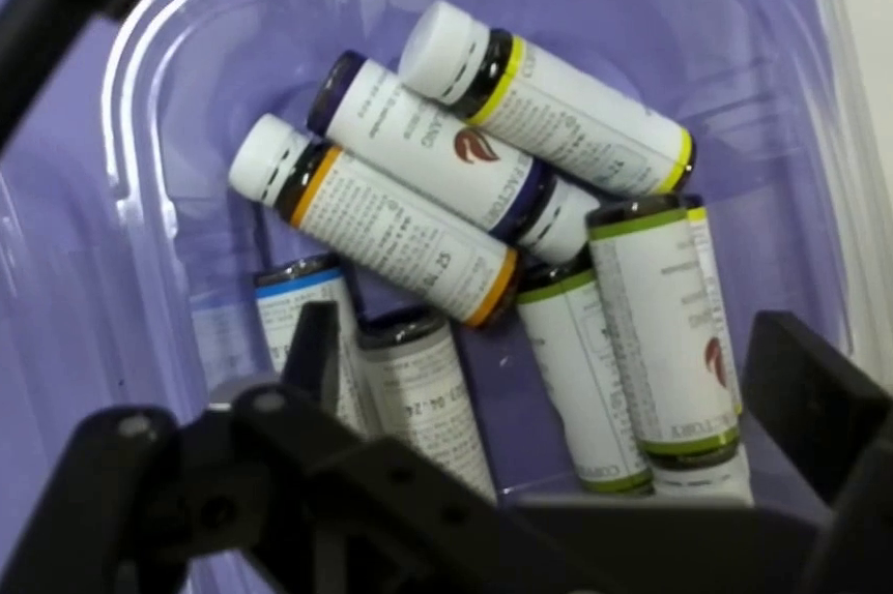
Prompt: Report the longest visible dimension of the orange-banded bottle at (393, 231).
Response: about 7.7 centimeters

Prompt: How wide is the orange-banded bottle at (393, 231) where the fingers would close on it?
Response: about 2.2 centimeters

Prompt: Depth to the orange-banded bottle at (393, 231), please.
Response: about 18.6 centimeters

